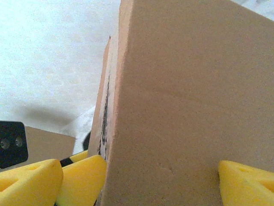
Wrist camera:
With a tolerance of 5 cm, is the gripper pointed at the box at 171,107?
yep

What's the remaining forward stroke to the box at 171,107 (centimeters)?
around 1.4 cm

